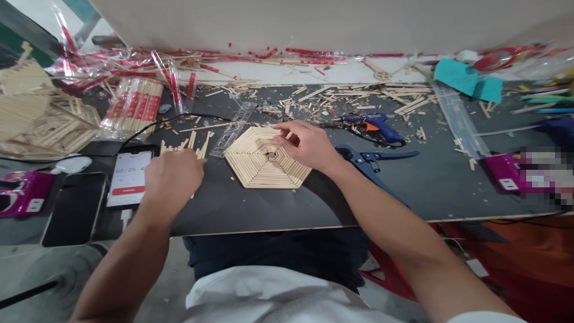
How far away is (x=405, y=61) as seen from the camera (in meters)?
0.52

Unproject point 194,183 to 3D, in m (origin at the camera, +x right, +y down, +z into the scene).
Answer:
(-0.135, 0.042, 0.205)

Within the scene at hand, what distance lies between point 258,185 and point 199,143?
0.582 feet

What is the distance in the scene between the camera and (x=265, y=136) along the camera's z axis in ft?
1.10

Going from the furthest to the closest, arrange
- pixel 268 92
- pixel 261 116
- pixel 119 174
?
pixel 268 92 > pixel 261 116 > pixel 119 174

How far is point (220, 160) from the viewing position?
1.006 ft

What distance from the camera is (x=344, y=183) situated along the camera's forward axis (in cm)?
27.8

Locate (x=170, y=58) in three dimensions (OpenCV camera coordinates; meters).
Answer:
(-0.281, -0.329, 0.339)

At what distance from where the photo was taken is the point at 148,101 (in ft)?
1.02

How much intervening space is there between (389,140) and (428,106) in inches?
8.51

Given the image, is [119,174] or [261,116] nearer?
[119,174]

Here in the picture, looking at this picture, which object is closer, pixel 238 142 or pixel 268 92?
pixel 238 142

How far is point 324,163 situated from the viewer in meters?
0.27

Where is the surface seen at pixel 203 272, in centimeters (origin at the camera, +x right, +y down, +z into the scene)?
(-19.4, 34.1, 32.6)

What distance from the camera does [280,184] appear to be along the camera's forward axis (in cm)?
29.8

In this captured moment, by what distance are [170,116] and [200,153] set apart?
0.15 m

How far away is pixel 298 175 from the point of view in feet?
1.02

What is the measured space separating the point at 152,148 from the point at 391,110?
22.57 inches

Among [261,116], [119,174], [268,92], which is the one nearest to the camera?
[119,174]

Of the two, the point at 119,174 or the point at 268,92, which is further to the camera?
the point at 268,92

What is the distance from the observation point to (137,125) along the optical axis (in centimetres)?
27.9

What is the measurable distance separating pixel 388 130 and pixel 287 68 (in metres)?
0.34

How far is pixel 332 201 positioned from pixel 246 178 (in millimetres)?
173
